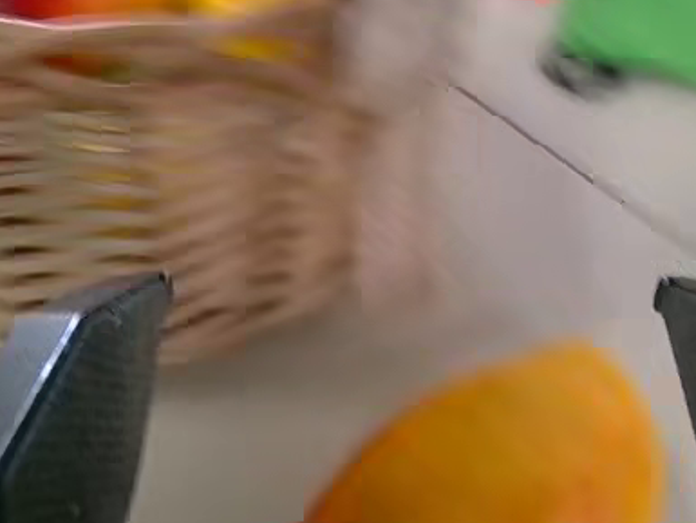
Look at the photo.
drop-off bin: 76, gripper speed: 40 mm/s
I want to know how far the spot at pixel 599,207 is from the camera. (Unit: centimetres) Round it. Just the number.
27
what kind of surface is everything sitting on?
it's a pale, whitish surface with a thin dark line running across part of it.
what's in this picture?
a blurry close-up of two dark gripper fingers near a yellow-orange object that looks like a mango, with a woven basket of colorful things and something green behind it.
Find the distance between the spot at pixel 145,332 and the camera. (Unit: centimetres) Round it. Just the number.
9
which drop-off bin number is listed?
the drop-off bin is 76.
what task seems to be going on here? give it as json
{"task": "picking up the yellow-orange object", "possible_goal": "maybe putting it in the basket"}
